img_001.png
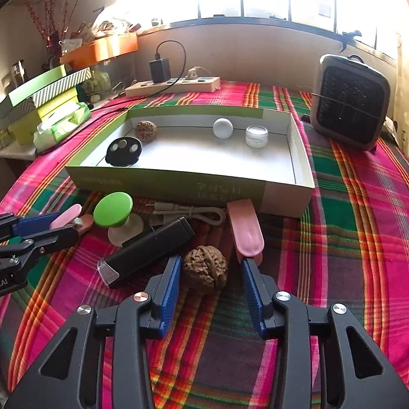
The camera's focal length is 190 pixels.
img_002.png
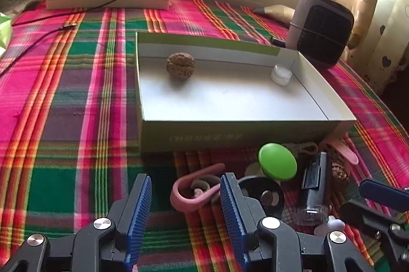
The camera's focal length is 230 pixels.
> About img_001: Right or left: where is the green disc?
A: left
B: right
A
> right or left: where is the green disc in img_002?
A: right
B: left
A
